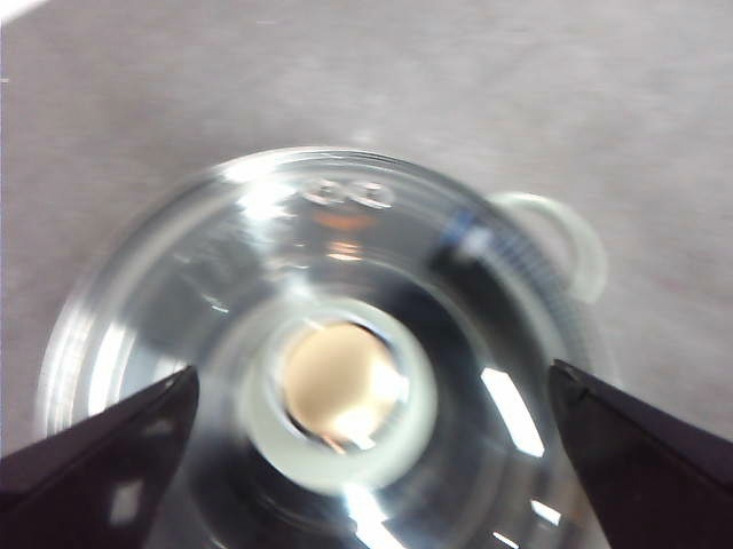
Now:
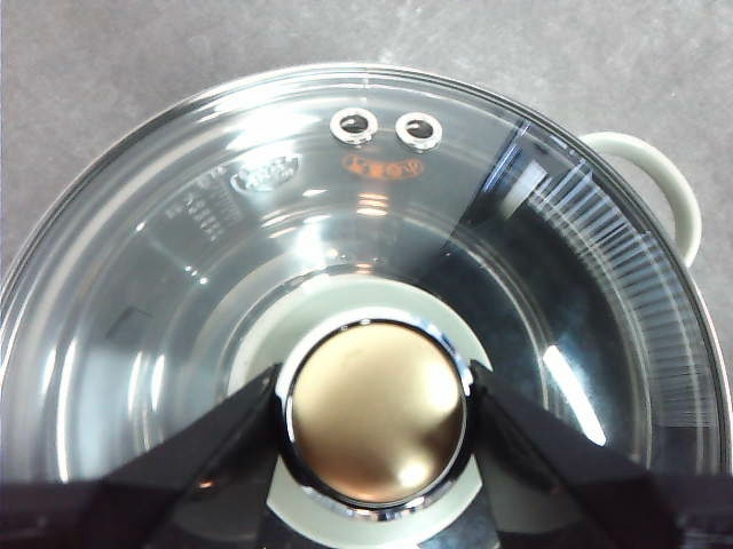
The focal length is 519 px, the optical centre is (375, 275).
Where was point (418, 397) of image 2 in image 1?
[366, 374]
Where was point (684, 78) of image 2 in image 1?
[609, 146]
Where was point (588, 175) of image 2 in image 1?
[500, 225]
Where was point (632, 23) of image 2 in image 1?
[565, 104]
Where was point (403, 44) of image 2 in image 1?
[377, 124]
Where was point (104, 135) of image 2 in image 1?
[131, 202]
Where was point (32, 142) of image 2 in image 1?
[71, 208]
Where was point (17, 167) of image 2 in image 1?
[58, 229]
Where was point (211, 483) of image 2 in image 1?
on the gripper
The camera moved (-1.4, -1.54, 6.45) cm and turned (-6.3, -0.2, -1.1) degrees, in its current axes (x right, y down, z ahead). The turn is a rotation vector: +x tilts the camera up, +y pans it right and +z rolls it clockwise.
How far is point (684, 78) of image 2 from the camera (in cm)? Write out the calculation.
Same point in image 1: (609, 146)
Lens distortion: small
Corrected for the turn = (609, 146) rotated by (6.3, 0.2, 1.1) degrees = (622, 88)
Parallax in x = 622 - 684 = -62 px
Pixels from centre = 622 - 375 = 247 px
Depth = (focal length × move right - pixels from centre × move ahead) / parallax = (519 × (-1.4) - 247 × 6.45) / (-62) = (-726.6 - 1593.15) / (-62) = -2319.75 / (-62) = 37.4 cm
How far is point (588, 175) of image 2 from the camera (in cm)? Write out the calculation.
Same point in image 1: (500, 225)
Lens distortion: small
Corrected for the turn = (500, 225) rotated by (6.3, 0.2, 1.1) degrees = (506, 169)
Parallax in x = 506 - 588 = -82 px
Pixels from centre = 506 - 375 = 131 px
Depth = (focal length × move right - pixels from centre × move ahead) / parallax = (519 × (-1.4) - 131 × 6.45) / (-82) = (-726.6 - 844.95) / (-82) = -1571.55 / (-82) = 19.2 cm
